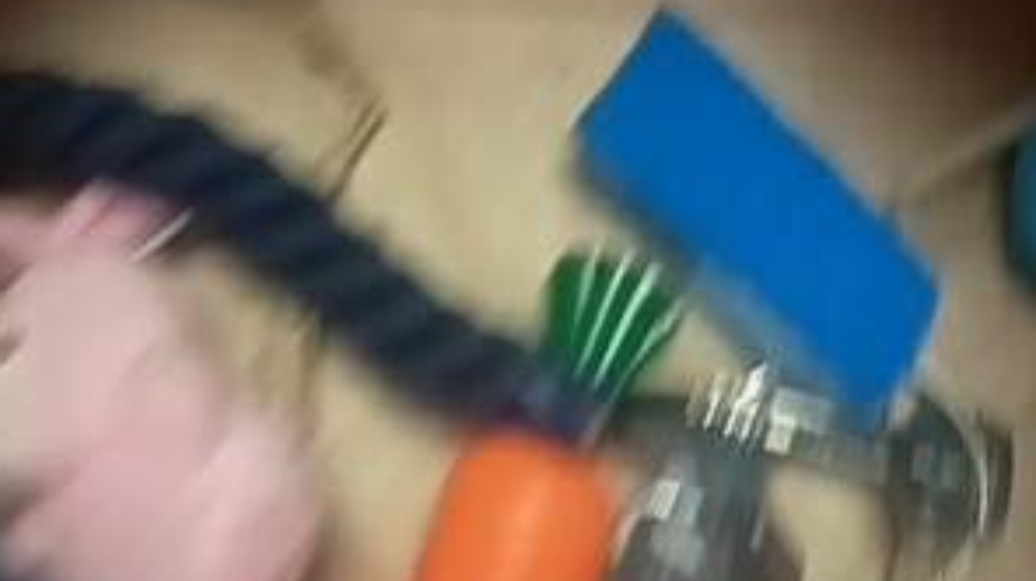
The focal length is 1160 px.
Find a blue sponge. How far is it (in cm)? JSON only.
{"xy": [803, 267], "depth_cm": 18.8}
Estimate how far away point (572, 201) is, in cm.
20.6
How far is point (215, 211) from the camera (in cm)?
18.2
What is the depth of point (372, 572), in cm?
19.2
